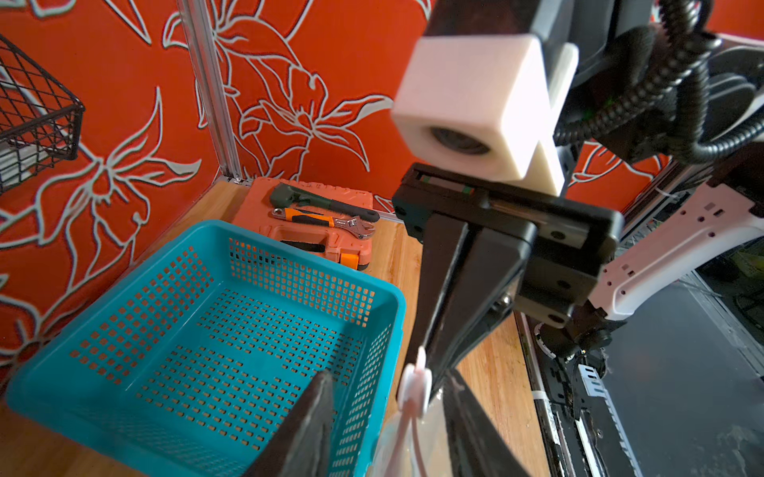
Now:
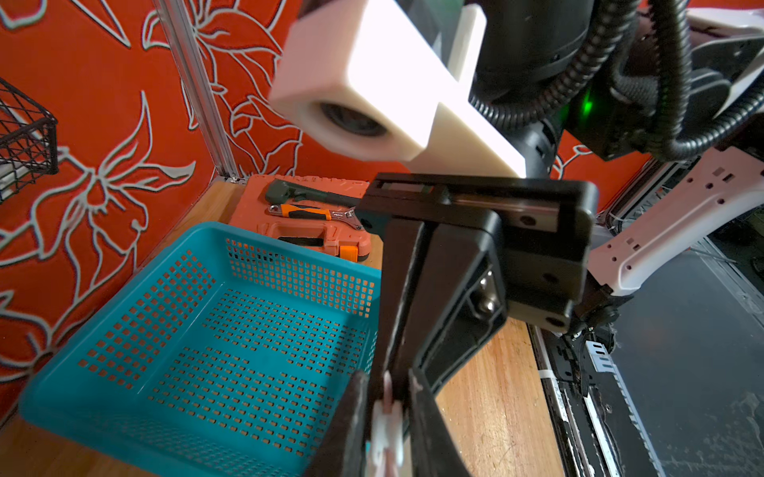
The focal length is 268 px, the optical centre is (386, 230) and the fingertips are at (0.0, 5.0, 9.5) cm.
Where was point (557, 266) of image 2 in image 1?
[572, 276]
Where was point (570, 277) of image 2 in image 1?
[582, 286]
